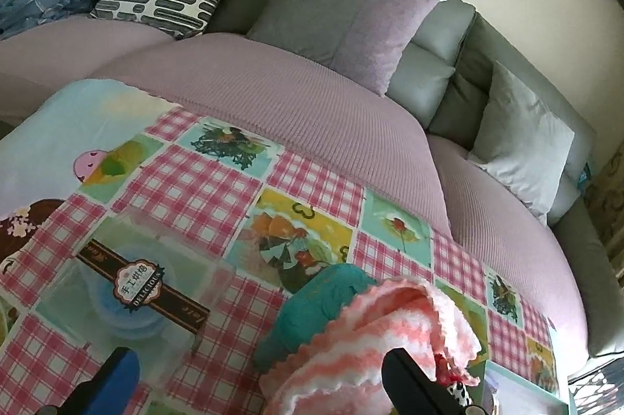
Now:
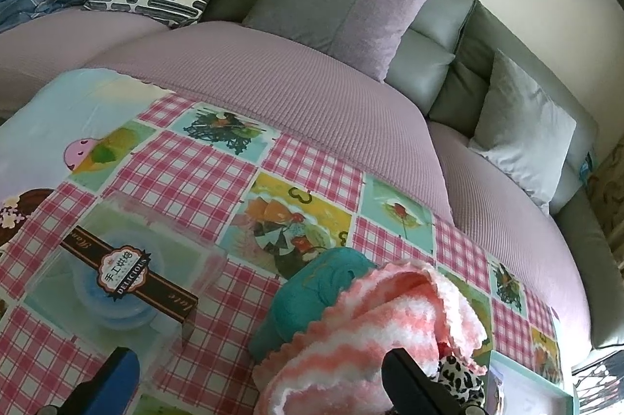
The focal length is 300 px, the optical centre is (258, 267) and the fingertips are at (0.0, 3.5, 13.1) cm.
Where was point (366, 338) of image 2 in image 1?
[365, 347]
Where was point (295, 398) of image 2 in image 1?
[303, 404]
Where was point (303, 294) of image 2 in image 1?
[307, 308]
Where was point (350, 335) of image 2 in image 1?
[350, 345]
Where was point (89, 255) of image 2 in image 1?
[105, 268]
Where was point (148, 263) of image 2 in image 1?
[162, 276]
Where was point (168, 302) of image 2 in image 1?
[181, 315]
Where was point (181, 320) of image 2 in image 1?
[194, 332]
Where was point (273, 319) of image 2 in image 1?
[278, 331]
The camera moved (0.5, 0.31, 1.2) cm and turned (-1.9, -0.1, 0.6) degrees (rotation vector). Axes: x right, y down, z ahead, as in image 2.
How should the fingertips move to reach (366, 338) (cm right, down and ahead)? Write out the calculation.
In image 1: (365, 347)
Lens distortion: small
Without the rotation = (365, 347) rotated by (1.9, 0.1, -0.6) degrees = (365, 335)
Parallax in y = 335 - 338 = -3 px, too small to triangulate
Depth ≈ 11.6 cm
Right of the camera ≈ 4.5 cm
Down from the camera ≈ 2.9 cm
From the fingertips = (right, down, depth) - fingertips = (4.5, 2.9, 11.6) - (0.0, 3.5, 13.1) = (4.5, -0.6, -1.5) cm
Between the fingers? maybe
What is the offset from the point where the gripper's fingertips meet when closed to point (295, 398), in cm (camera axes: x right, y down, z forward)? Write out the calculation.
In image 1: (303, 404)
Lens distortion: small
Without the rotation = (303, 404) rotated by (1.9, 0.1, -0.6) degrees = (304, 392)
Parallax in x = 304 - 295 = 9 px, too small to triangulate
Depth ≈ 12.6 cm
Right of the camera ≈ 1.7 cm
Down from the camera ≈ 6.0 cm
From the fingertips = (right, down, depth) - fingertips = (1.7, 6.0, 12.6) - (0.0, 3.5, 13.1) = (1.7, 2.5, -0.5) cm
Between the fingers? no
